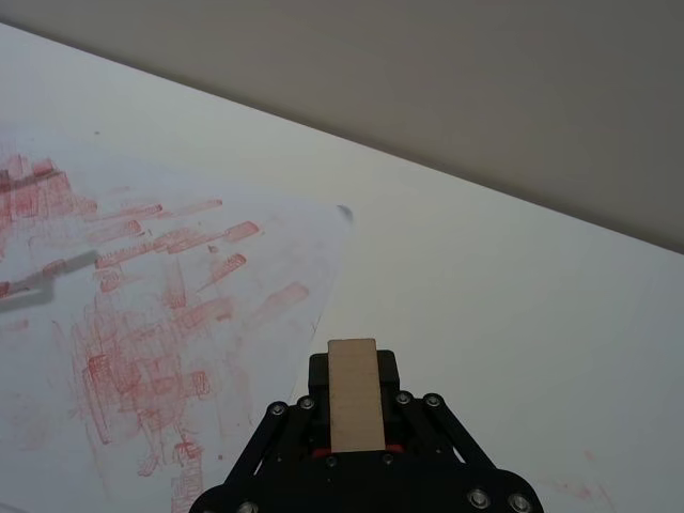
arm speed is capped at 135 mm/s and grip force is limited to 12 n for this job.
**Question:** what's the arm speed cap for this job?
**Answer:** the arm speed is capped at 135 mm/s.

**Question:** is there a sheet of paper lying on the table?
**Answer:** yes, there's a sheet of paper on the left side of the table.

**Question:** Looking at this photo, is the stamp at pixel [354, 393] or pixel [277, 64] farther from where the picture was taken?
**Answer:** pixel [277, 64]

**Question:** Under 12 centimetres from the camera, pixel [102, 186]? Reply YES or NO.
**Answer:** NO

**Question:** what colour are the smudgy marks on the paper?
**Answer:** red

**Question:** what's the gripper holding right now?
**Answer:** a light wooden block

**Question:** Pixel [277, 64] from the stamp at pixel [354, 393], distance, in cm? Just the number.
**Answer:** 26.0

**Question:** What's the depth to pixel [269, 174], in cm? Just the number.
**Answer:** 29.9

